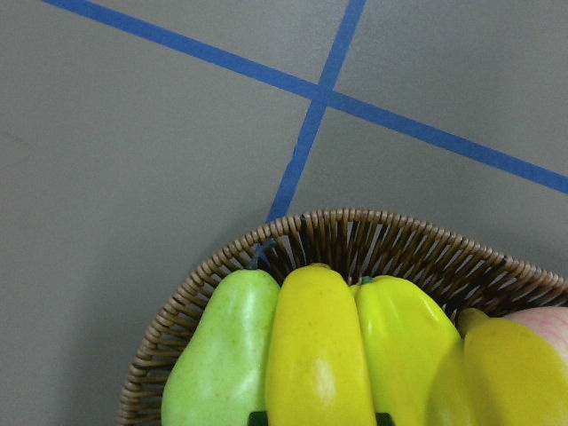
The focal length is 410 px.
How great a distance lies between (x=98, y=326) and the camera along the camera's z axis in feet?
0.79

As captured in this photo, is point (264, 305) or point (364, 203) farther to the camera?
point (364, 203)

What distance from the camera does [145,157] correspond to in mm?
248

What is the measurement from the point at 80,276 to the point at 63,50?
0.456 ft

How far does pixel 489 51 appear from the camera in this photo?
254 millimetres

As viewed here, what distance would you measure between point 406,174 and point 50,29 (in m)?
0.24

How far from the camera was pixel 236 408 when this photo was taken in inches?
6.48

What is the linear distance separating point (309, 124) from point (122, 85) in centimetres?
11.7

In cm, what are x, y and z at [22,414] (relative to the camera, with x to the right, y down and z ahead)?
(-15.3, 11.9, 23.8)

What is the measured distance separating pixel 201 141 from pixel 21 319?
149mm

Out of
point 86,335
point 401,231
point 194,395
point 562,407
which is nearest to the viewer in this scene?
point 562,407

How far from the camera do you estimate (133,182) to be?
24.7 cm

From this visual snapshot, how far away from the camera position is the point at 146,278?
0.799 feet

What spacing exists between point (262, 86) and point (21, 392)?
0.758 feet

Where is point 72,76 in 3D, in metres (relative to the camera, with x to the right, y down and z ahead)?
(-0.130, -0.083, 0.250)

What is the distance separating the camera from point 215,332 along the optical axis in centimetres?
18.0

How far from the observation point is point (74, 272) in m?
0.24

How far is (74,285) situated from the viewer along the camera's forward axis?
0.24 meters

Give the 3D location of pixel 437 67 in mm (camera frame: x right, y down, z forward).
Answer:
(95, -89, 253)

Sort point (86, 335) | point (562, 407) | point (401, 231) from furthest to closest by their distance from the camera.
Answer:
1. point (86, 335)
2. point (401, 231)
3. point (562, 407)

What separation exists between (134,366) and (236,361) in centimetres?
5.8

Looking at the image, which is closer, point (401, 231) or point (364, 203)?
point (401, 231)

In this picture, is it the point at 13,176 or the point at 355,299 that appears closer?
the point at 355,299
